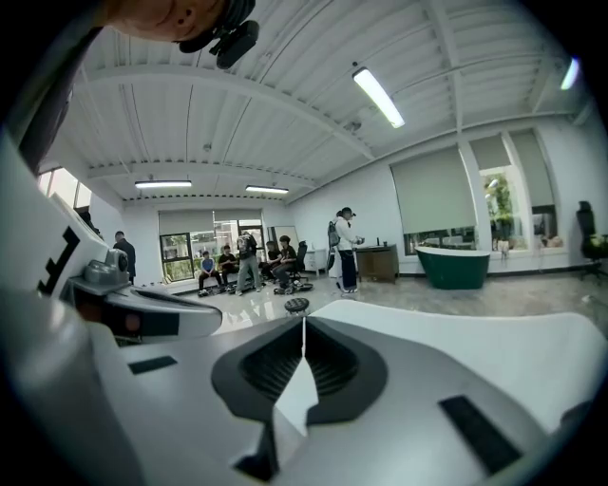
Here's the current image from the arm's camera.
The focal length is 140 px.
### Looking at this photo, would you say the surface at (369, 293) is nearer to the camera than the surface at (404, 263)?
yes

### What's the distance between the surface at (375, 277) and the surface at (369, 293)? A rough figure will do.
61 cm

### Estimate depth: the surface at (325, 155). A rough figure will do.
290 cm

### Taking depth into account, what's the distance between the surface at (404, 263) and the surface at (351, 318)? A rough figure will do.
280 cm

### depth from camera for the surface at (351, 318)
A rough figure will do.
81 cm

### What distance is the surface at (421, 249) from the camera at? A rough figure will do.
214 cm

